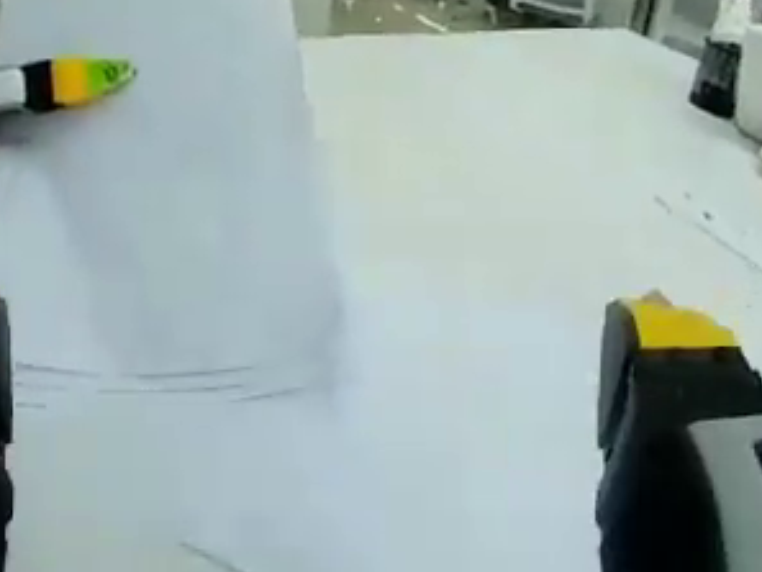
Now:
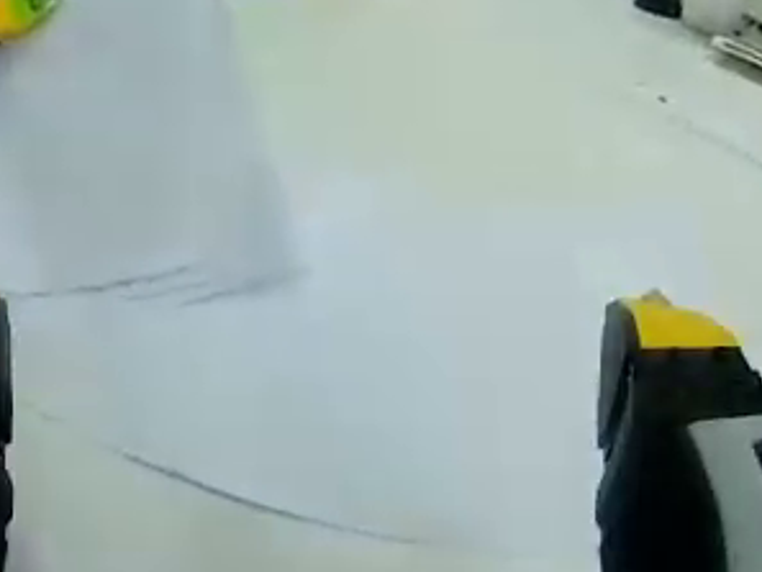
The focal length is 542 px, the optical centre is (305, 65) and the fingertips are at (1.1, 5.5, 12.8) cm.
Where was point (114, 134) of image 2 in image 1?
[182, 222]
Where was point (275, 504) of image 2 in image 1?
out of view
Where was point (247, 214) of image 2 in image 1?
[307, 318]
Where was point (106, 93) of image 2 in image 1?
[177, 179]
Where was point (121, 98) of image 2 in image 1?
[193, 186]
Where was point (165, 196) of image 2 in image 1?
[228, 291]
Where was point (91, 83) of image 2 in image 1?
[162, 165]
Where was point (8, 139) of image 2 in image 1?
[71, 209]
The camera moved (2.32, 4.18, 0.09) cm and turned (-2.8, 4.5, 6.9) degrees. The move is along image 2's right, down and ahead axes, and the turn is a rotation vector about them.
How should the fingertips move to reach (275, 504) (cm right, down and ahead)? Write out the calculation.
In image 1: out of view, so can't triangulate
Estimated depth ≈ 13.3 cm
Right of the camera ≈ -1.0 cm
Down from the camera ≈ 14.3 cm
From the fingertips = (right, down, depth) − fingertips = (-1.0, 14.3, 13.3) − (1.1, 5.5, 12.8) = (-2.1, 8.8, 0.5) cm
Between the fingers? no
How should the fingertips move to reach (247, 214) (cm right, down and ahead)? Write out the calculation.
In image 1: (307, 318)
Lens distortion: too large to triangulate
Estimated depth ≈ 24.4 cm
Right of the camera ≈ -2.7 cm
Down from the camera ≈ 6.9 cm
From the fingertips = (right, down, depth) − fingertips = (-2.7, 6.9, 24.4) − (1.1, 5.5, 12.8) = (-3.8, 1.4, 11.6) cm
Between the fingers? no
